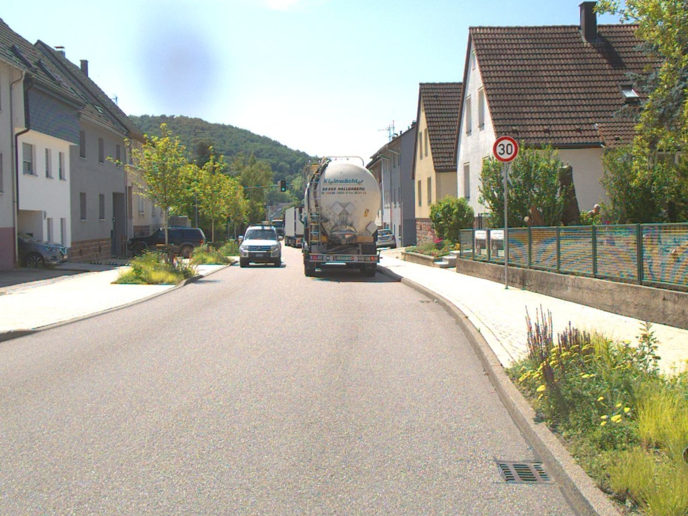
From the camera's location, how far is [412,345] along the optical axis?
1130 centimetres

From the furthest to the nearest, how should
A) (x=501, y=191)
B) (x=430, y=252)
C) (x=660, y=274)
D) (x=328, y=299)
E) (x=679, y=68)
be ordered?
(x=430, y=252), (x=501, y=191), (x=328, y=299), (x=660, y=274), (x=679, y=68)

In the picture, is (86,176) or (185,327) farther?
(86,176)

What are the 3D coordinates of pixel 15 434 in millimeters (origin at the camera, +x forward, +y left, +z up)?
(6211, 2486, -1268)

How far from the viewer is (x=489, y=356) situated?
978 centimetres

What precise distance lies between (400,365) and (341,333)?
9.12 feet

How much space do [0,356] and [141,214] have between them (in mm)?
45676

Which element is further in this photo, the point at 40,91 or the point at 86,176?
the point at 86,176

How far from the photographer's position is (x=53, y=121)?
33.1 metres

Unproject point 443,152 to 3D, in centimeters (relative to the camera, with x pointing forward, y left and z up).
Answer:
(4525, -548, 552)

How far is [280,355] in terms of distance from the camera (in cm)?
1027

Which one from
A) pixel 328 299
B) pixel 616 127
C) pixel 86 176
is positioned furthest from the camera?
pixel 86 176

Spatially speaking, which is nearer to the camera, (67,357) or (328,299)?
(67,357)

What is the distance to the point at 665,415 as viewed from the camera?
564cm

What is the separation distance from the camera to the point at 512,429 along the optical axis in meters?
6.57

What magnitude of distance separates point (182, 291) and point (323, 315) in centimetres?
685

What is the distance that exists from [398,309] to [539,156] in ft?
54.9

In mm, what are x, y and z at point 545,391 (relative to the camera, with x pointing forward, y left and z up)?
(6467, -1571, -995)

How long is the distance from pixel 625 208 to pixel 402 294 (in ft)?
31.8

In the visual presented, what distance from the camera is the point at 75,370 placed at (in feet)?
29.7

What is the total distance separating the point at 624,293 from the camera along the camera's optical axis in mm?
13422

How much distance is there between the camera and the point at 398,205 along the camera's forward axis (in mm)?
62403

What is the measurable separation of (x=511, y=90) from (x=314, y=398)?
26909 mm
